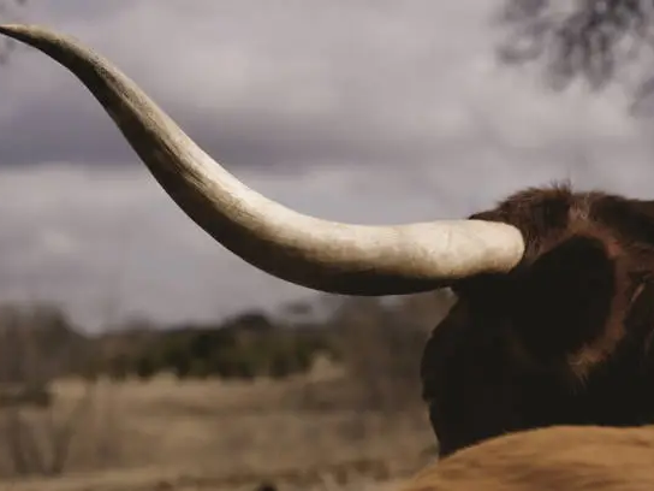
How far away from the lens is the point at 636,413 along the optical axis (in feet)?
11.3

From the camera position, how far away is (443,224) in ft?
10.8

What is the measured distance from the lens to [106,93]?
2.69 meters

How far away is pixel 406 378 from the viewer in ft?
105

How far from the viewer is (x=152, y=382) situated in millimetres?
38577

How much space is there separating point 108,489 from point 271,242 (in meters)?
14.5

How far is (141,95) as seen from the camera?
2689 mm

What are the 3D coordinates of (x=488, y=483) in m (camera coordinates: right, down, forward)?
(0.23, 0.34, 2.17)

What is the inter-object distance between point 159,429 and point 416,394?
19.0 feet

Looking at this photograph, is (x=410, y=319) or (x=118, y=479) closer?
(x=118, y=479)

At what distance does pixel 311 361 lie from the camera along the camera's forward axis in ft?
148

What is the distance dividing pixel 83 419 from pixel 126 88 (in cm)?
2148

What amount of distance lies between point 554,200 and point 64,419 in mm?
20250

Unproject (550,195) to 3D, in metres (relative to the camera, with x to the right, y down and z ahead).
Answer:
(0.57, -0.13, 3.80)

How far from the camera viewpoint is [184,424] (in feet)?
100.0

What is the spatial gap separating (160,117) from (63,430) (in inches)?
799

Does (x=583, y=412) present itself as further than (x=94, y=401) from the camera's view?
No

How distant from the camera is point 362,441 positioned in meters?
26.6

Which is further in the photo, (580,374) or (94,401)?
(94,401)

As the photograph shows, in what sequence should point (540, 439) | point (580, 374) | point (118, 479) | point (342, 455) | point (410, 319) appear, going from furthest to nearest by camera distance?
point (410, 319), point (342, 455), point (118, 479), point (580, 374), point (540, 439)

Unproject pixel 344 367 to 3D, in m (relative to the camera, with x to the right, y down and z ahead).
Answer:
(0.42, 2.94, 36.09)

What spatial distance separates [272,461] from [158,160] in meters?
20.8

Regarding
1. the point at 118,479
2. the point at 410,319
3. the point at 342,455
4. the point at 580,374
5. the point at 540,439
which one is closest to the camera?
the point at 540,439
